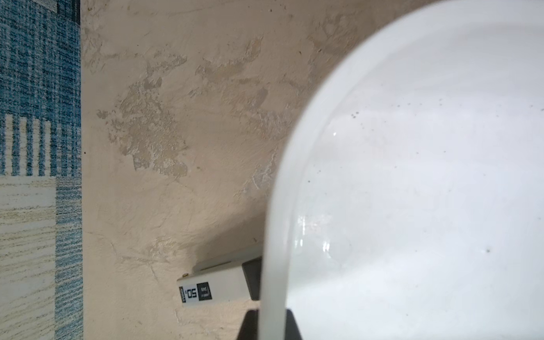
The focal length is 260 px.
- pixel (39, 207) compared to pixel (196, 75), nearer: pixel (196, 75)
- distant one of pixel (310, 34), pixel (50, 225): pixel (50, 225)
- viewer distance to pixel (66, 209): 36.6 centimeters
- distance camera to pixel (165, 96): 28.1 centimeters
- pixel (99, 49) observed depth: 32.0 centimeters
